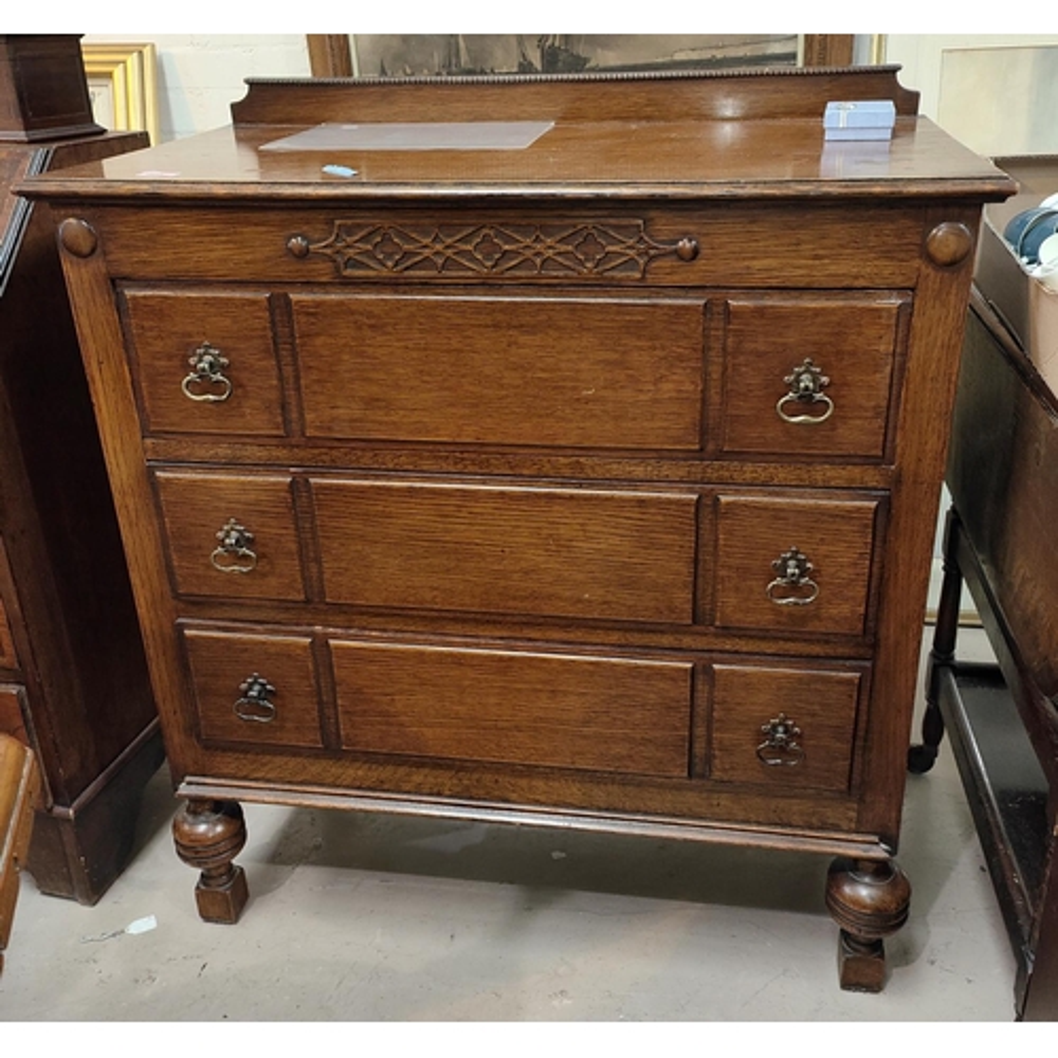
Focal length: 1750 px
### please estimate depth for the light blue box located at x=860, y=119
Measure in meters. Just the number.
1.801

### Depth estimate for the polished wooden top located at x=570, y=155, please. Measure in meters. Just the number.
1.782

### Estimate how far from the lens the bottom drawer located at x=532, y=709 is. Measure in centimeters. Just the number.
187.7

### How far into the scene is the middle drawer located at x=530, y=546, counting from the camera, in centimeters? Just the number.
179.1

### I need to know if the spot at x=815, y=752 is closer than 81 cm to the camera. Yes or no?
No.

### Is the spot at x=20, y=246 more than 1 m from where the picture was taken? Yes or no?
Yes.

